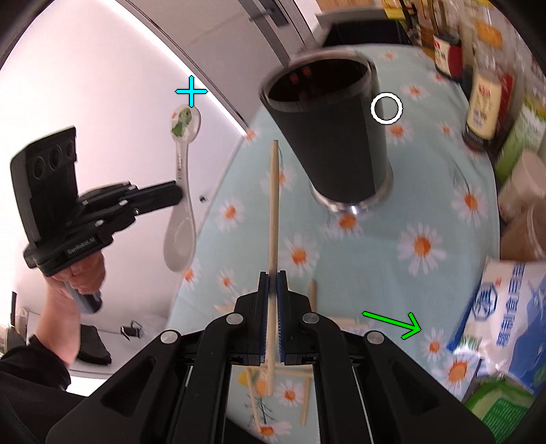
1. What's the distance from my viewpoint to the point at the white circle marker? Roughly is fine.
28 cm
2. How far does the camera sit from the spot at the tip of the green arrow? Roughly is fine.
16 cm
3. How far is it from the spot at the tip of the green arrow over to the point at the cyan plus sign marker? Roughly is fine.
178 cm
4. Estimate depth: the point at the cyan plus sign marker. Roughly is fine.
128 cm
